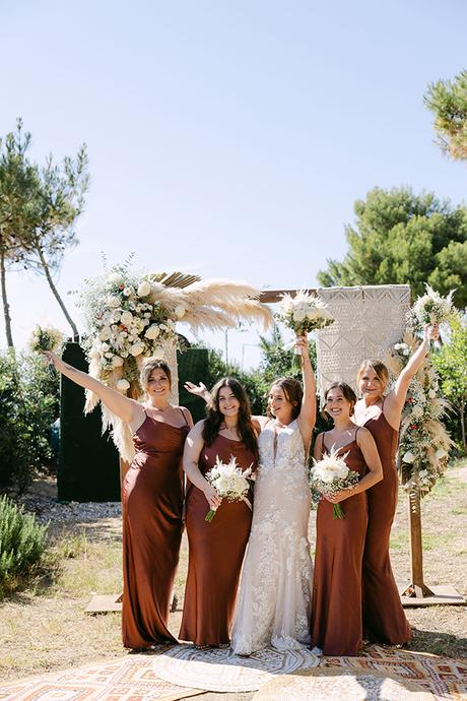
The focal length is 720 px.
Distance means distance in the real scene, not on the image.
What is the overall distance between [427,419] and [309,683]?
2.85 m

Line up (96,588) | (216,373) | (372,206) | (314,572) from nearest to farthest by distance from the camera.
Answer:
(314,572), (96,588), (216,373), (372,206)

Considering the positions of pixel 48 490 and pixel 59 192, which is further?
pixel 59 192

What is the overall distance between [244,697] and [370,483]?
1.66 meters

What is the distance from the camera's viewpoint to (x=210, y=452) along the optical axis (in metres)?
5.23

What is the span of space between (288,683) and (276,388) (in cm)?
200

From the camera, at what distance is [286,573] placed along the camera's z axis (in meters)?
5.21

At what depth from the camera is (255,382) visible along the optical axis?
15.1 meters

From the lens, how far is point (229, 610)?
5254 mm

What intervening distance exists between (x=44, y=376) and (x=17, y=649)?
7989 millimetres

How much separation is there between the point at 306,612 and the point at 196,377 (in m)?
8.10

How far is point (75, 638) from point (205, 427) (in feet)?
6.78

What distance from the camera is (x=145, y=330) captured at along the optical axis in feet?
20.3

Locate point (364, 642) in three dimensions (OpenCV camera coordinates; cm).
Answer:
(97, 216, 536)

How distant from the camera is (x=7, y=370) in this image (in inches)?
490

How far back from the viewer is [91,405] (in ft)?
20.5

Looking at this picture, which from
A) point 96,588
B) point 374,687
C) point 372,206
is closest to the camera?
point 374,687

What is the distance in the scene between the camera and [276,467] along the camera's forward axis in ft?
17.3

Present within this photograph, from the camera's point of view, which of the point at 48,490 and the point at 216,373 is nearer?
the point at 48,490

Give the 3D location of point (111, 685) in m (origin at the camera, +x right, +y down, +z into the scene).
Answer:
(-0.77, 2.10, 4.55)

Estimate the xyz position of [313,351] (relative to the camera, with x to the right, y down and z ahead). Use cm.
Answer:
(156, 1, 1416)

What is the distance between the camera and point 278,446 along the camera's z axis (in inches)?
210
